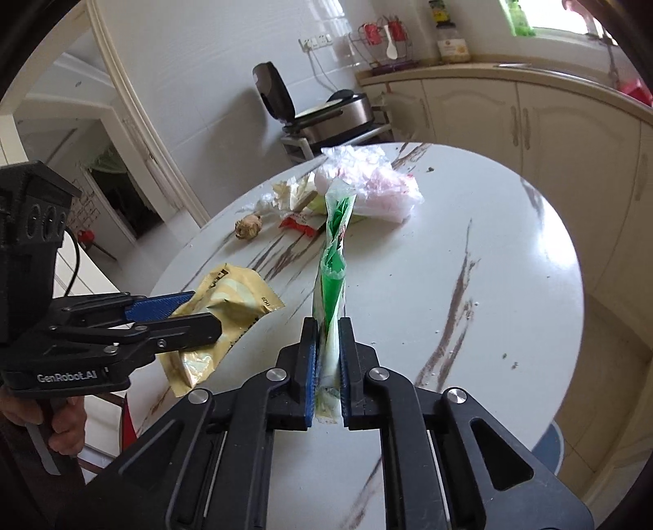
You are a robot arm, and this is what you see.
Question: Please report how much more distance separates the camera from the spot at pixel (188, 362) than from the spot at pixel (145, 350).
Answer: 3.1 cm.

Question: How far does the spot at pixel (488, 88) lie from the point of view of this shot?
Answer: 54.6 cm.

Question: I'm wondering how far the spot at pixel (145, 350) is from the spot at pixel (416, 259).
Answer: 19.7 cm.

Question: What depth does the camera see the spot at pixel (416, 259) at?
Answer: 19.8 cm.

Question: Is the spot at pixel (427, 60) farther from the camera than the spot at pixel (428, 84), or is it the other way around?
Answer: The spot at pixel (427, 60).

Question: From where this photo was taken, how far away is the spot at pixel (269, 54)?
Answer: 85.5 cm.

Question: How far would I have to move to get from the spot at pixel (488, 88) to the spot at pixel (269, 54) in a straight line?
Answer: 93.3 cm.

